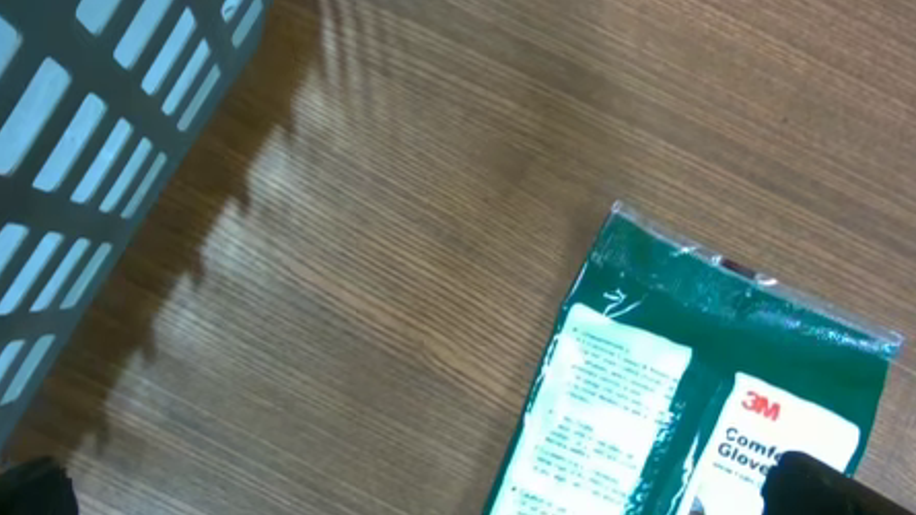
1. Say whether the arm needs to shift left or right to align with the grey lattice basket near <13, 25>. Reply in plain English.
From the hand's current position, the grey lattice basket near <13, 25> is to the left.
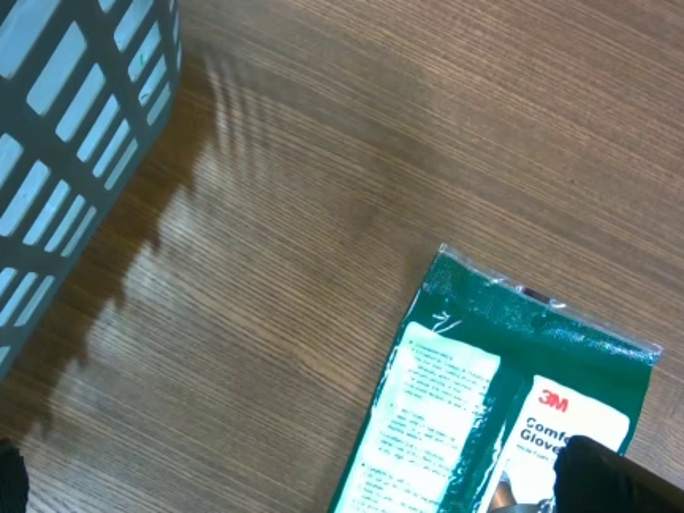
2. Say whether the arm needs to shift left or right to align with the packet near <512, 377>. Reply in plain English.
From the hand's current position, the packet near <512, 377> is to the right.
